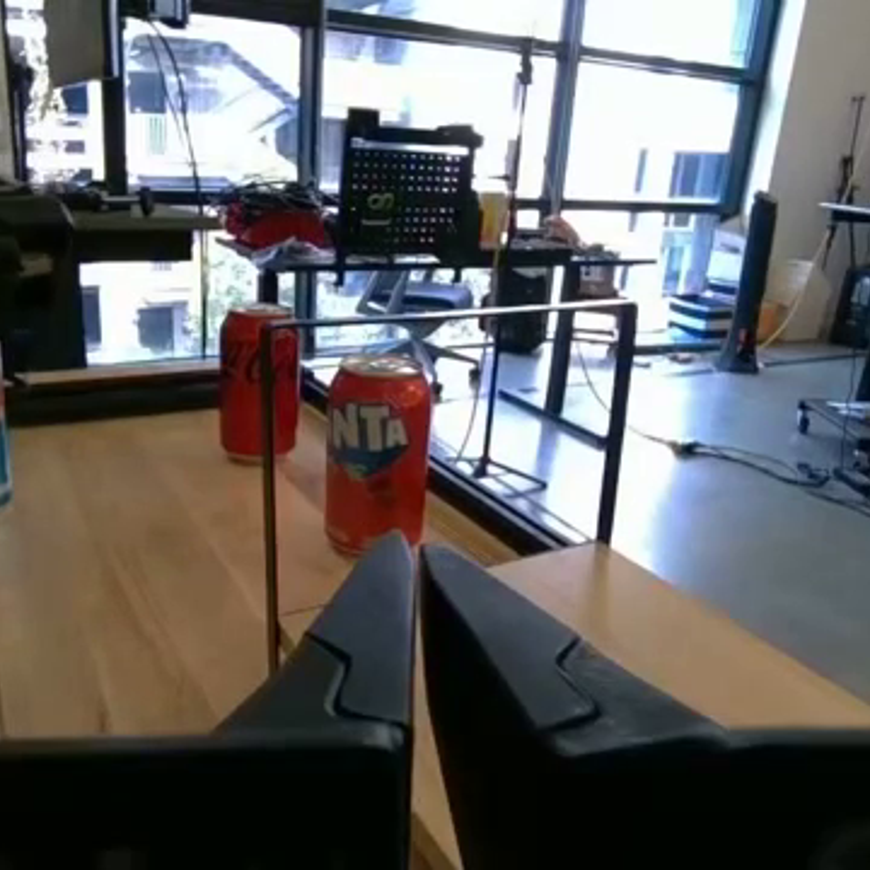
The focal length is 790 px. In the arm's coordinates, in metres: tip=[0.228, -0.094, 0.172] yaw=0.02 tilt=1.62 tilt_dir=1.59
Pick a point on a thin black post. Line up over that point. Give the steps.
Thin black post: pixel (269, 496)
Spot straight below the gripper: below the image
Error right in the image ~ -0.044 m
Error up in the image ~ 0.215 m
Image right, in the arm's axes = (cos(yaw), sin(yaw)) = (cos(0.02), sin(0.02)) = (1.000, 0.020)
Image up, in the arm's axes = (-sin(yaw), cos(yaw)) = (-0.020, 1.000)
Move = error right * image right + error up * image up = -0.044 * (1.000, 0.020) + 0.215 * (-0.020, 1.000) = (-0.048, 0.214) m
Target = tip + move = (0.228, -0.094) + (-0.048, 0.214) = (0.180, 0.120) m
Distance to move = sqrt((-0.048)**2 + 0.214**2) = 0.219 m
Lined up before moving (within 0.02 m)? 0.219 >= 0.02, so no
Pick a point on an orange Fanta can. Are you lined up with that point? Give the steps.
Orange Fanta can: pixel (375, 455)
Spot straight below the gripper: below the image
Error right in the image ~ 0.007 m
Error up in the image ~ 0.355 m
Image right, in the arm's axes = (cos(yaw), sin(yaw)) = (cos(0.02), sin(0.02)) = (1.000, 0.020)
Image up, in the arm's axes = (-sin(yaw), cos(yaw)) = (-0.020, 1.000)
Move = error right * image right + error up * image up = 0.007 * (1.000, 0.020) + 0.355 * (-0.020, 1.000) = (0.000, 0.355) m
Target = tip + move = (0.228, -0.094) + (0.000, 0.355) = (0.228, 0.261) m
Distance to move = sqrt(0.000**2 + 0.355**2) = 0.355 m
Lined up (within 0.02 m)? 0.355 >= 0.02, so no
